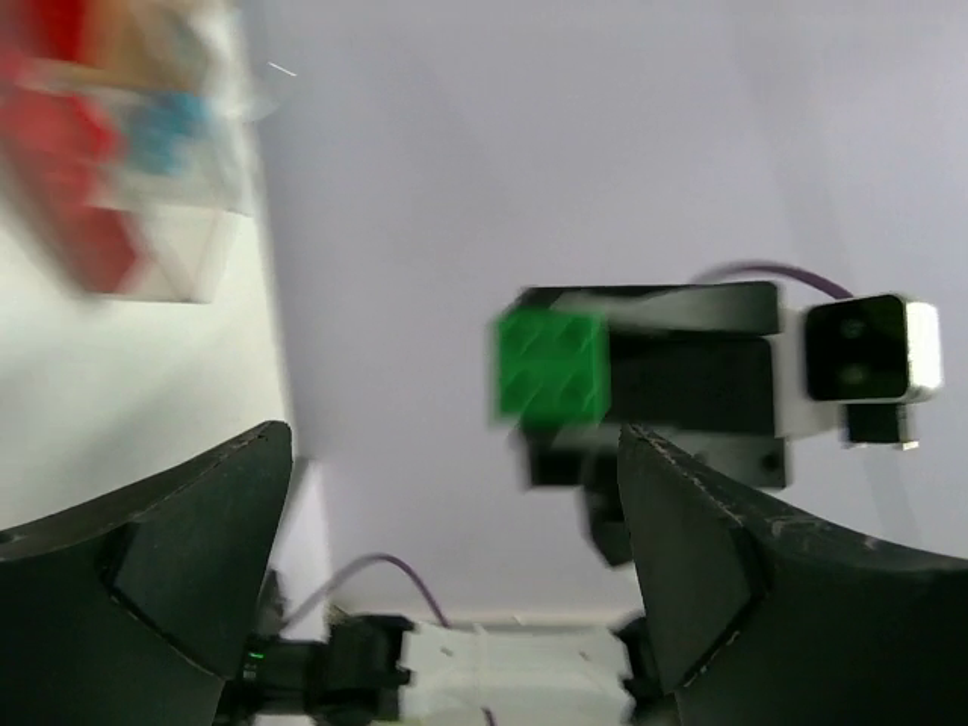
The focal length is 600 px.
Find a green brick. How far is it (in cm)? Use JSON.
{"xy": [552, 354], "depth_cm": 16.9}
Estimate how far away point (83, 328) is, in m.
0.299
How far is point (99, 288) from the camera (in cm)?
30.7
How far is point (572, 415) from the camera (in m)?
0.169
